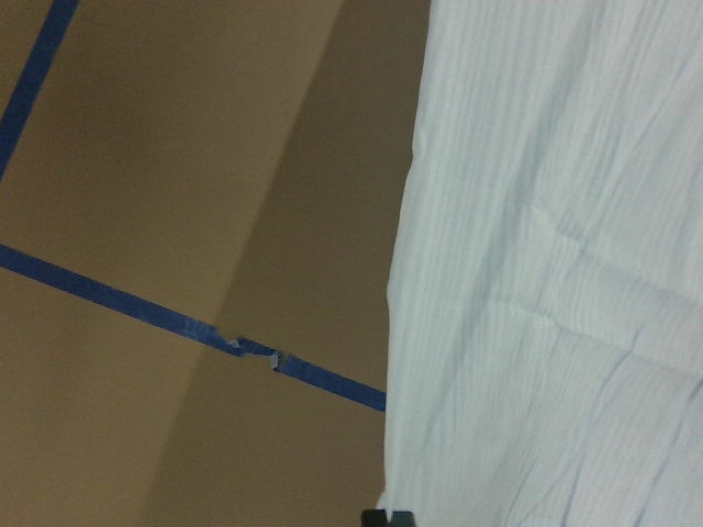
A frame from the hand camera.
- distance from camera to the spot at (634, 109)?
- 25.0cm.
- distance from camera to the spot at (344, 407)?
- 26.3cm.
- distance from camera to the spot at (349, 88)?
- 25.1cm.
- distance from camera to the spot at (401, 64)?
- 25.3cm.
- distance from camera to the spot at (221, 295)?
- 25.0cm.
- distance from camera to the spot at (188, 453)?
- 25.2cm.
